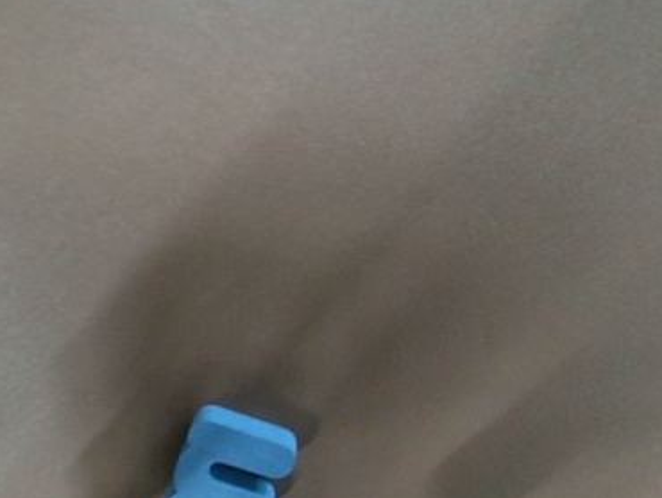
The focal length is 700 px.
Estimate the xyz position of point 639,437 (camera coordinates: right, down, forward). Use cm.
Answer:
(6.7, 4.1, 15.6)

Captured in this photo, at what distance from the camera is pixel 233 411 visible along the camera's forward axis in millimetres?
147

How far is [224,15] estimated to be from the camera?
0.425 feet

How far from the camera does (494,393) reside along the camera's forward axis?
0.151 metres

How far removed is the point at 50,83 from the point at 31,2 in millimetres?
15

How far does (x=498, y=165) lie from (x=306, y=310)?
0.154 ft

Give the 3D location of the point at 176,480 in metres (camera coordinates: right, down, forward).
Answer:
(-0.034, 0.050, 0.145)

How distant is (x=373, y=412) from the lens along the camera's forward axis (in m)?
0.150

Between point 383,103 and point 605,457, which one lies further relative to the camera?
point 605,457

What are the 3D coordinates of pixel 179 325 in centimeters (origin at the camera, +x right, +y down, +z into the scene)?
(-3.2, 1.6, 14.2)

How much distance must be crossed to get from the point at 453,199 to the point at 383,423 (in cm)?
5.0

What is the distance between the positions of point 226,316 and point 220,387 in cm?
1.6

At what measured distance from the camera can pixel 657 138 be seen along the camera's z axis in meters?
0.141

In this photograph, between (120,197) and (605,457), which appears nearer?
(120,197)

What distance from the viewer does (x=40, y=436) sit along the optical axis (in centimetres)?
14.5

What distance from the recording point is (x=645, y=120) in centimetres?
14.0

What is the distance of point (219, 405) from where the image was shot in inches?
5.77

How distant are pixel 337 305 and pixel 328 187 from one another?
0.080 ft

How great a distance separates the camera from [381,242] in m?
0.141

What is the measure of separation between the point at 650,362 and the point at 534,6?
77mm

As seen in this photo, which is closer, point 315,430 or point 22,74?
point 22,74
